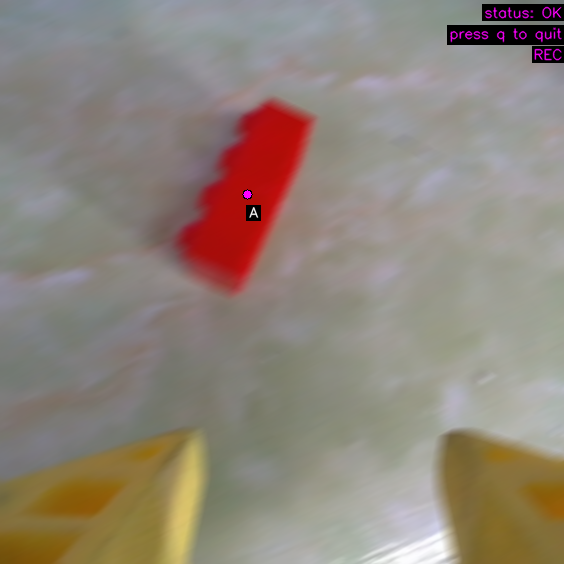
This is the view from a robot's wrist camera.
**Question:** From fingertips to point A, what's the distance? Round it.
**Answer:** 9 cm

